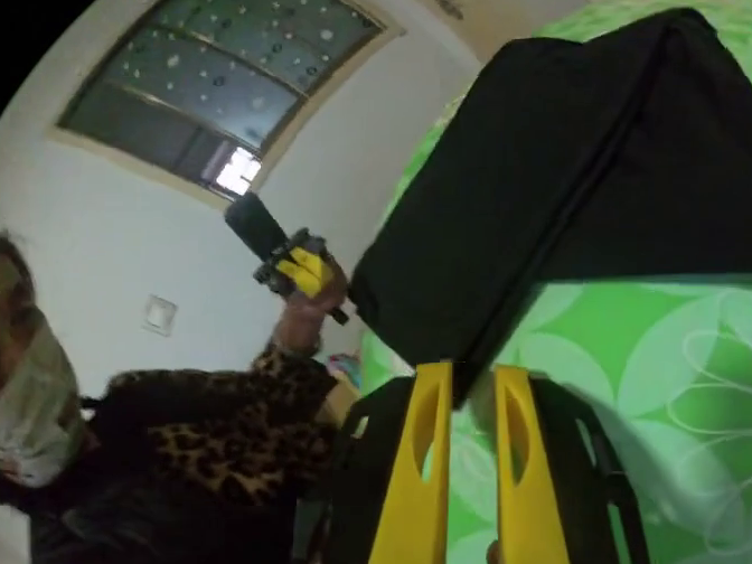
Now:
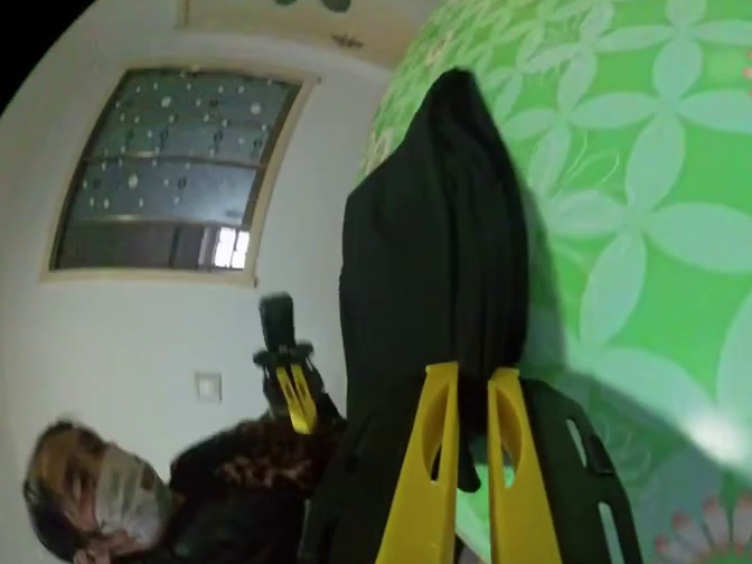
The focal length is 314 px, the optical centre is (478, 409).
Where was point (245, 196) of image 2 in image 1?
[274, 120]
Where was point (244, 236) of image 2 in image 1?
[256, 164]
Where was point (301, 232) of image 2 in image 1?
[315, 182]
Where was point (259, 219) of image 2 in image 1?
[277, 151]
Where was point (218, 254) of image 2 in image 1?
[224, 174]
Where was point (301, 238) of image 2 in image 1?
[312, 189]
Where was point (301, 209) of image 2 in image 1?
[324, 158]
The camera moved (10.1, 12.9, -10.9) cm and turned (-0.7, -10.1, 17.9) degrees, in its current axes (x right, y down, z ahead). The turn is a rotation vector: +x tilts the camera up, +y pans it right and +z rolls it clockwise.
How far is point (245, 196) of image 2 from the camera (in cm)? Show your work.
In image 1: (274, 120)
Lens distortion: too large to triangulate
Estimated depth ≈ 133.1 cm
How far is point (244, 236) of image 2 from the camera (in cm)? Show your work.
In image 1: (256, 164)
Lens distortion: too large to triangulate
Estimated depth ≈ 142.3 cm
